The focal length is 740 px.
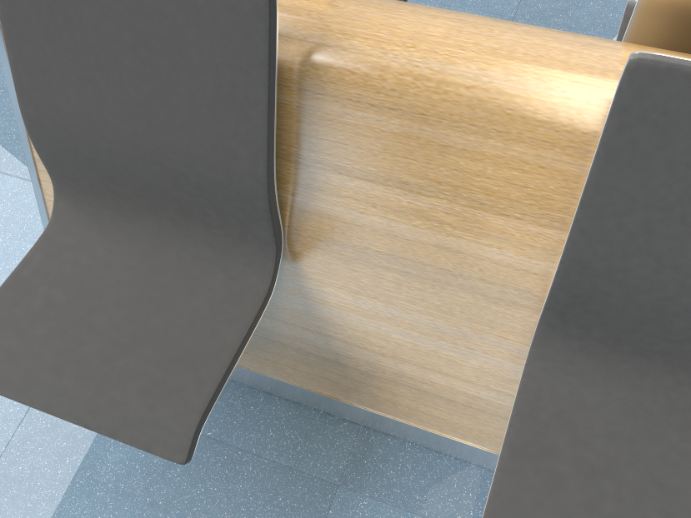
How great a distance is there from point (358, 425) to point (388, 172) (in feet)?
2.13

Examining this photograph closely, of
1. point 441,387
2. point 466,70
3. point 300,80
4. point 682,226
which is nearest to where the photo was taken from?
point 682,226

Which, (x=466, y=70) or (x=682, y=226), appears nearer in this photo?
(x=682, y=226)

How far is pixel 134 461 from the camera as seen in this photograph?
160 cm

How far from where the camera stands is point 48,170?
1421mm

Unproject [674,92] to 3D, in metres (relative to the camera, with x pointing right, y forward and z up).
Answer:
(0.40, 0.92, 0.20)

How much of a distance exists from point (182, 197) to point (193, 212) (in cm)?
4

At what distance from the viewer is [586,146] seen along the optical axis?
1.06m

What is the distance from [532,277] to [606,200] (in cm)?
24

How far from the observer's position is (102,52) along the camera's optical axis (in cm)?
118

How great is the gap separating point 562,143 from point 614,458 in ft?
1.62

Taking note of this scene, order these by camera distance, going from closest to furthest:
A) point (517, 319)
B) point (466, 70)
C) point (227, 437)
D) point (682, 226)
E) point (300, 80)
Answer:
1. point (682, 226)
2. point (466, 70)
3. point (300, 80)
4. point (517, 319)
5. point (227, 437)

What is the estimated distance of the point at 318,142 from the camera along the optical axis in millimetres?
1215

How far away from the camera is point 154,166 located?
4.21 ft

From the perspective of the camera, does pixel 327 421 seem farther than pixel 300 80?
Yes

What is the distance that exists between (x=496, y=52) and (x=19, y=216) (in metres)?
1.43

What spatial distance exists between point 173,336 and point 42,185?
0.49 m

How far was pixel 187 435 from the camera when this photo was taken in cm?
120

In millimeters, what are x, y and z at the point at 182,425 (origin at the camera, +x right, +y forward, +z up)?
(-271, 1207, -275)

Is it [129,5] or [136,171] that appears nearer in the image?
[129,5]

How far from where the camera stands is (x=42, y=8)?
117 cm

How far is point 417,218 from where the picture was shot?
124cm

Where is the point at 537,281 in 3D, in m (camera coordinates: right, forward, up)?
(0.31, 1.23, -0.04)
